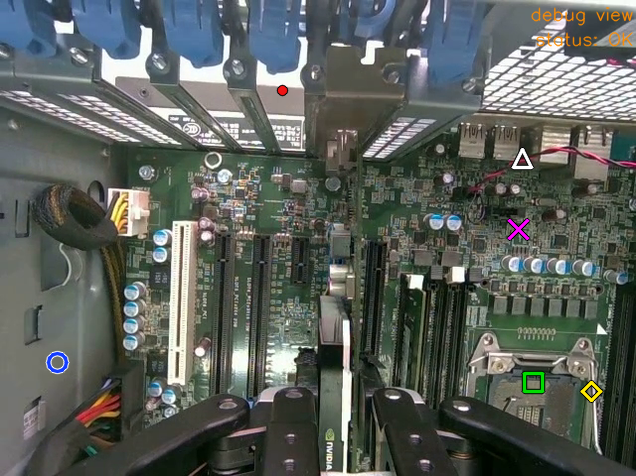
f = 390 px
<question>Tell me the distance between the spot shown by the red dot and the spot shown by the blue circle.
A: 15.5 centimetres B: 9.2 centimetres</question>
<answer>A: 15.5 centimetres</answer>
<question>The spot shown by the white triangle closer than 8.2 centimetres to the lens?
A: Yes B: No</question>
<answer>B: No</answer>
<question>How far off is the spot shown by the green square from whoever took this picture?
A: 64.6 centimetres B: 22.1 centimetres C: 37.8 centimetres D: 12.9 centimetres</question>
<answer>B: 22.1 centimetres</answer>
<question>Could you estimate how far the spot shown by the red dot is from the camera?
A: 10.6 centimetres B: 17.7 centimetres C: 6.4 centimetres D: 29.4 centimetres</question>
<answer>A: 10.6 centimetres</answer>
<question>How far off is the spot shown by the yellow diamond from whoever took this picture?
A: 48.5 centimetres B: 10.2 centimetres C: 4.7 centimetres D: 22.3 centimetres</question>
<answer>D: 22.3 centimetres</answer>
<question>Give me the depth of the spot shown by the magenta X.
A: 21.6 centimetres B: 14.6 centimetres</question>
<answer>A: 21.6 centimetres</answer>
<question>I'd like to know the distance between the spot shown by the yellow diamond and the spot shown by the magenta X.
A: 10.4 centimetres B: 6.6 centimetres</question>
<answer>A: 10.4 centimetres</answer>
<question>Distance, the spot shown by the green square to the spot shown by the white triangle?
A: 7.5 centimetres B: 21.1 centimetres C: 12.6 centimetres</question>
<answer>C: 12.6 centimetres</answer>
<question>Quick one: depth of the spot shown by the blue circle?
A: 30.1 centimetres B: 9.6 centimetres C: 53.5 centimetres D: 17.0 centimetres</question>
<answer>D: 17.0 centimetres</answer>
